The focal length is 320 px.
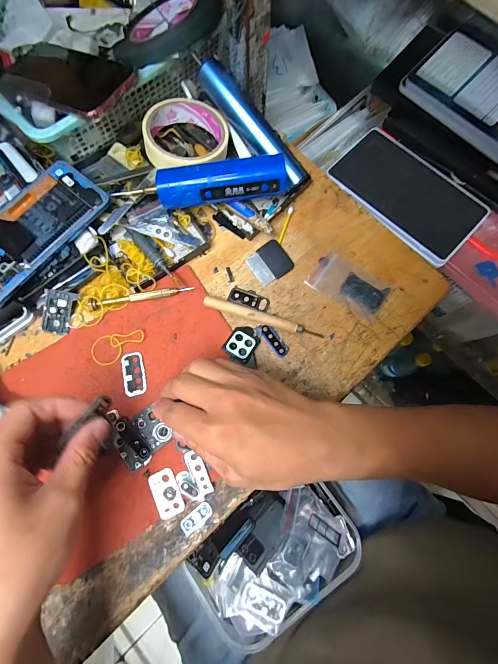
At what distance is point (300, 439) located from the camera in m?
0.23

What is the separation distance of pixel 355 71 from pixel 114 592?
30.88 inches

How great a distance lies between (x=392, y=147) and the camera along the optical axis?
1.325 feet

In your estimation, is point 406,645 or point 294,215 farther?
point 294,215

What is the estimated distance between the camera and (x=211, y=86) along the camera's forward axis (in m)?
0.33

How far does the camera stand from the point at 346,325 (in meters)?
0.34

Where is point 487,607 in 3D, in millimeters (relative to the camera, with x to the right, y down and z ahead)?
(167, 192, 226)

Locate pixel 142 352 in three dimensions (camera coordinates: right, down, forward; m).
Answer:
(-0.108, 0.020, 0.328)

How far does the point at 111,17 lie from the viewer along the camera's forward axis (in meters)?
0.36

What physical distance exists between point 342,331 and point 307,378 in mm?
62

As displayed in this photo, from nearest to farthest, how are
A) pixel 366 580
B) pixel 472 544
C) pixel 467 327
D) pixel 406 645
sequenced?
pixel 406 645 < pixel 472 544 < pixel 366 580 < pixel 467 327

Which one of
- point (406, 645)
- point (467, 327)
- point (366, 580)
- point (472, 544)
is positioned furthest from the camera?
point (467, 327)

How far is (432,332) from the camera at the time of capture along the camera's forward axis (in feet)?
1.66

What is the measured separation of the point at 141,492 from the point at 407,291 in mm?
331

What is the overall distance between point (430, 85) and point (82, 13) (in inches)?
15.36

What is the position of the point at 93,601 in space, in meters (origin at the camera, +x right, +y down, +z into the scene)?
(-0.134, 0.233, 0.280)

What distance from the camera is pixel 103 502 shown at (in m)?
0.30

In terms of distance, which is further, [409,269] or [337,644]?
[409,269]

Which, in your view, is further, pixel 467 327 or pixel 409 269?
pixel 467 327

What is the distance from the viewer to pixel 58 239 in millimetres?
317

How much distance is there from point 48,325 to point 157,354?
116 mm

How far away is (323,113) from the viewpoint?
51.1 cm

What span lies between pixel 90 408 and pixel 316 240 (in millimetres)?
277
